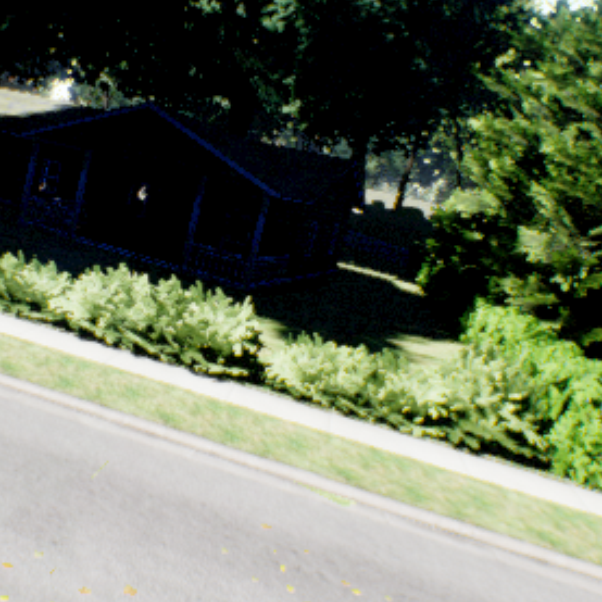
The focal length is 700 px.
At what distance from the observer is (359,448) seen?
11566 millimetres

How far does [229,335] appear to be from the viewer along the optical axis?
42.5 feet

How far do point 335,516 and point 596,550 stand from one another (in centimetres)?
362

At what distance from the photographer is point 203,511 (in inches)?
324

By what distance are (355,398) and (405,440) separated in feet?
3.67

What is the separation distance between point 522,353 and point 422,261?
25693mm

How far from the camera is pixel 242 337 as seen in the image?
43.6 ft

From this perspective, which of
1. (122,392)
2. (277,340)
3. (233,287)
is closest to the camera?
(122,392)

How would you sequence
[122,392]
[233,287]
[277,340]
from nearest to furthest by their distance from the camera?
[122,392]
[277,340]
[233,287]

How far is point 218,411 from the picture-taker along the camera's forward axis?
11341mm

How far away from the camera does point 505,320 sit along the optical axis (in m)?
20.7

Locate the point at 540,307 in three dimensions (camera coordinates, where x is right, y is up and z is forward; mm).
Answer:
(7317, -34, 23746)

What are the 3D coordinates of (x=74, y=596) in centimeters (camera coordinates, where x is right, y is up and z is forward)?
(-198, -251, 604)

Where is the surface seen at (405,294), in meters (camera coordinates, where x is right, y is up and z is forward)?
(4.98, 0.54, 36.90)

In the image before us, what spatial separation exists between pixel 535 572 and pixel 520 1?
71735 mm

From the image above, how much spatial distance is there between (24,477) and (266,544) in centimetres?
278

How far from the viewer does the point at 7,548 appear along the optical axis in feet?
20.8

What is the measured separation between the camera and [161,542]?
7323 mm

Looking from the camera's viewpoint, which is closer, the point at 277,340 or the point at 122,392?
the point at 122,392

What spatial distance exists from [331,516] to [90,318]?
6630 mm

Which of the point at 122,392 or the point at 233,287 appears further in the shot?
the point at 233,287

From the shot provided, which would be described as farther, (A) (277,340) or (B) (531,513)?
(A) (277,340)

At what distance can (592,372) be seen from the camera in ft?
48.6
